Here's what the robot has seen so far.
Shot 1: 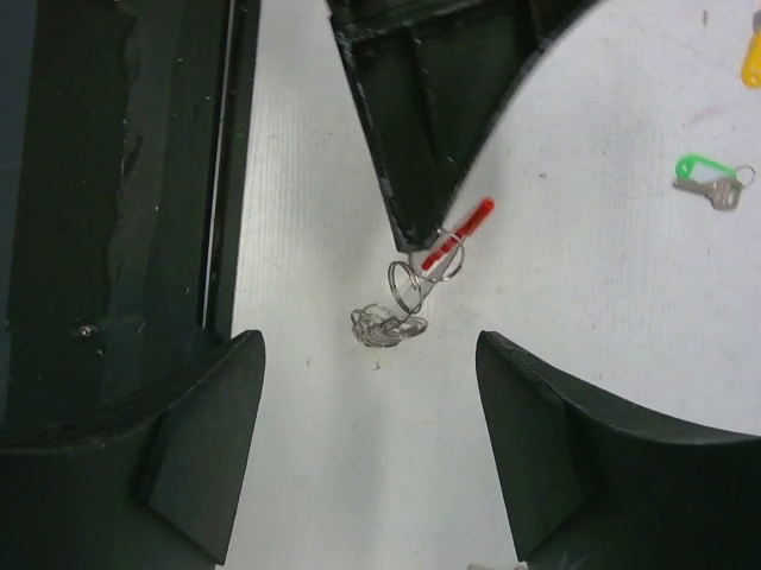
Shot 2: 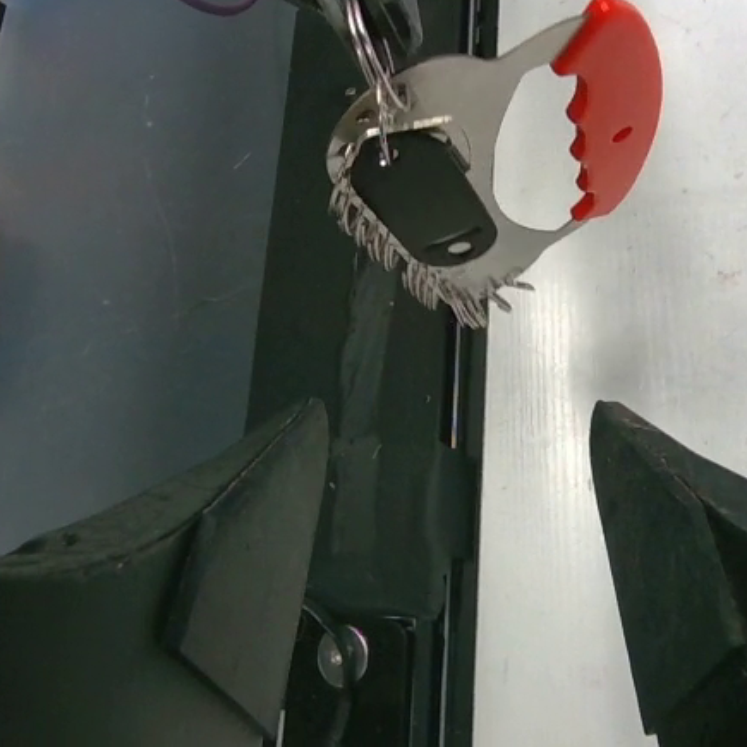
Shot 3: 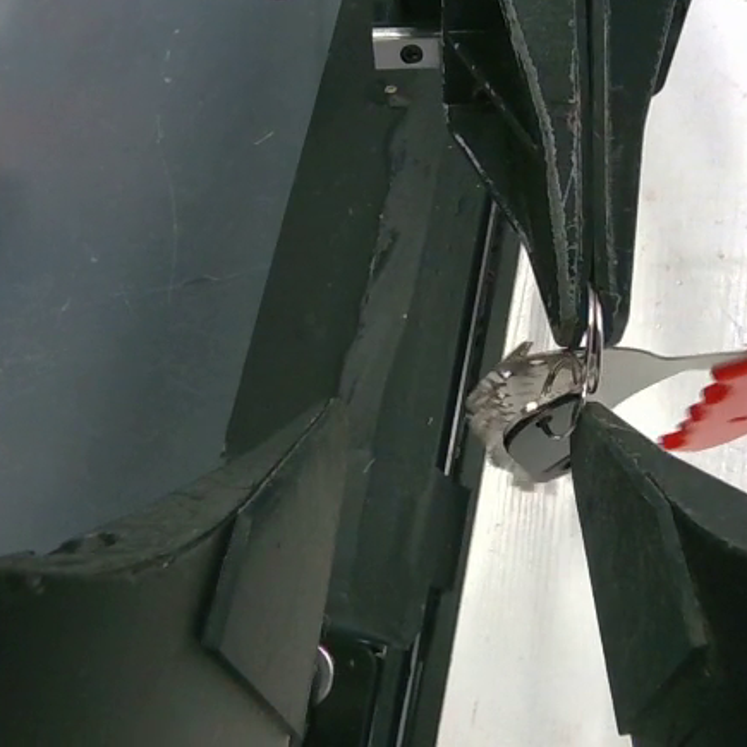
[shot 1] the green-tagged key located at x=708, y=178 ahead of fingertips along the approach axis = 8.3 in
